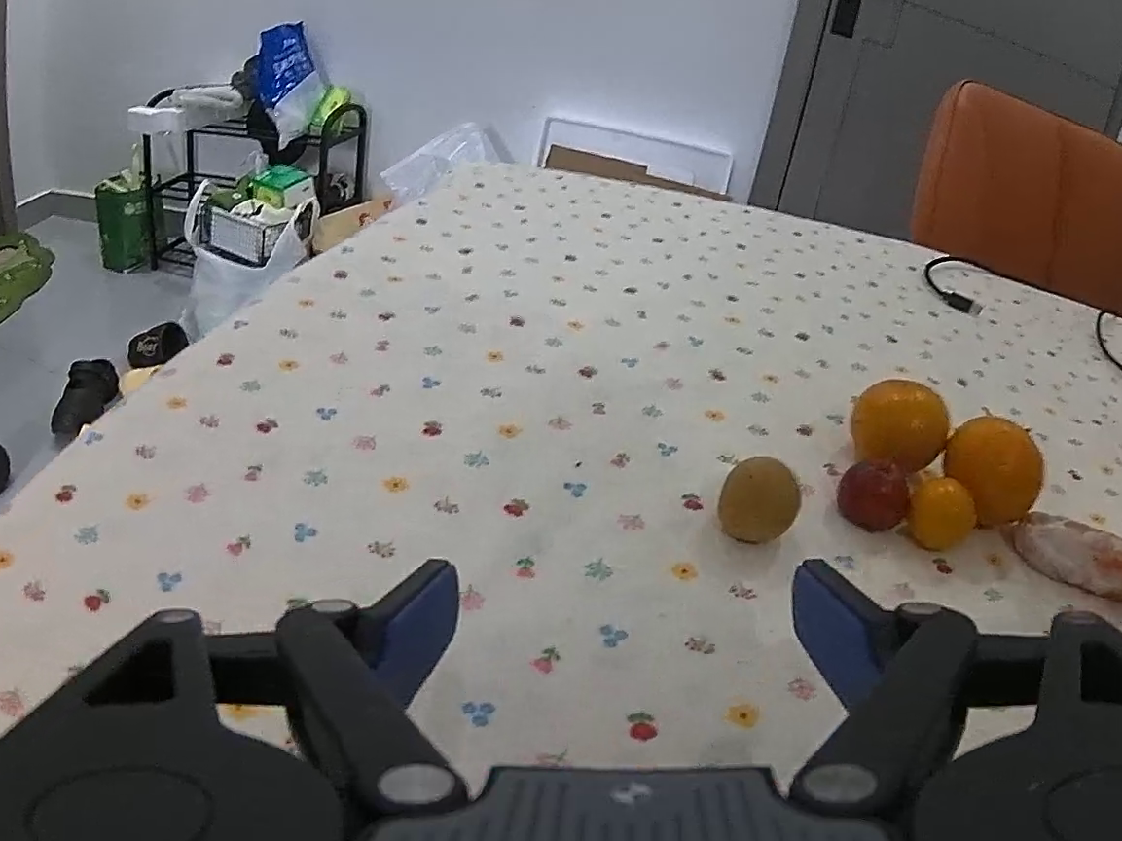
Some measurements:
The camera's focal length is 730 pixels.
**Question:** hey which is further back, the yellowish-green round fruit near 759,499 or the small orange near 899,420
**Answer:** the small orange

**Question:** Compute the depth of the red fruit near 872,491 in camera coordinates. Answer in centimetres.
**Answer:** 23.1 cm

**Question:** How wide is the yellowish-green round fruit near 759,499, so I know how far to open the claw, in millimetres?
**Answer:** 25 mm

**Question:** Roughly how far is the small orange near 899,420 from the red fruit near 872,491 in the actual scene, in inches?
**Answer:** 1.4 in

